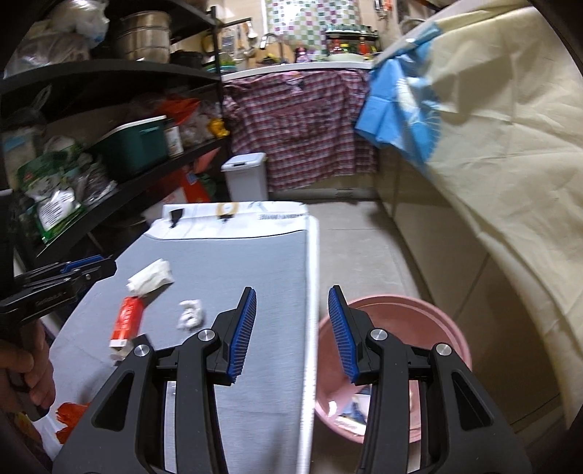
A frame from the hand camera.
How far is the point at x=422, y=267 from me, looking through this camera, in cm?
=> The point at x=422, y=267 sits about 61.1 centimeters away.
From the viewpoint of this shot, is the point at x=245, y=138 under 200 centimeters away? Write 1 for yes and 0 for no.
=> 1
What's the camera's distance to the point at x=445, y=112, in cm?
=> 30.3 centimeters.
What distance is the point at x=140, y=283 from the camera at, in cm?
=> I'd say 31.1 centimeters.
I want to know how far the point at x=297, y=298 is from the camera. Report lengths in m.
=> I'd estimate 0.311 meters.
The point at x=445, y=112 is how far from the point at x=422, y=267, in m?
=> ~0.468 meters
